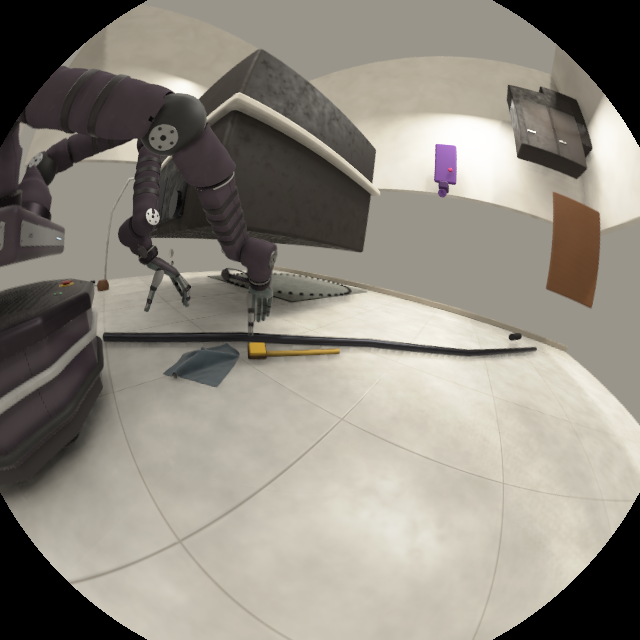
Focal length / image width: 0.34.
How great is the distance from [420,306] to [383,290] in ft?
1.422

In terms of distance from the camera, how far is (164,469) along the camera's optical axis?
0.234 m

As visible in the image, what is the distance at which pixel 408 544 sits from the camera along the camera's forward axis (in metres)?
0.173

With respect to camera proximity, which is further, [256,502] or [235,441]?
[235,441]

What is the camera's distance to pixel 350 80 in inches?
71.00

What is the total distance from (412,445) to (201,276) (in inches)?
92.72

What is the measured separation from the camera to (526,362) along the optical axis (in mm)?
896

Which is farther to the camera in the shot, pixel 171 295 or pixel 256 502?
pixel 171 295

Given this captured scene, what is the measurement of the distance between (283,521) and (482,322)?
2435 millimetres

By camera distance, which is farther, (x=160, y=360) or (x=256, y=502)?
(x=160, y=360)

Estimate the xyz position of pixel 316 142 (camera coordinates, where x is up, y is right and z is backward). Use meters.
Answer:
(0.715, -0.014, -0.680)

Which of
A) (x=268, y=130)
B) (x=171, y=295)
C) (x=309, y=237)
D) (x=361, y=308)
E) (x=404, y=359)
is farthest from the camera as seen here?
(x=361, y=308)

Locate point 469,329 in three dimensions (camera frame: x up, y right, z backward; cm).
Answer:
(-7.6, 119.0, -146.3)

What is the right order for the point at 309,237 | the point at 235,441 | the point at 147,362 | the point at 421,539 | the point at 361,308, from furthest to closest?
the point at 361,308 > the point at 309,237 > the point at 147,362 > the point at 235,441 > the point at 421,539

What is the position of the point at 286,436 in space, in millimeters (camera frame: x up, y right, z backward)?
(-226, -65, -381)

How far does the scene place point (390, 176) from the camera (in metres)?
1.965

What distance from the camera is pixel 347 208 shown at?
108.3 cm

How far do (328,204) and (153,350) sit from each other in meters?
0.953

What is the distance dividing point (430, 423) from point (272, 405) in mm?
384

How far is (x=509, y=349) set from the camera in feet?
3.209

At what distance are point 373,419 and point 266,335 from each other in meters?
0.473

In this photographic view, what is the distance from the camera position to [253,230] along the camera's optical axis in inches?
26.74

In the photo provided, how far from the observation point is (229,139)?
0.465 m
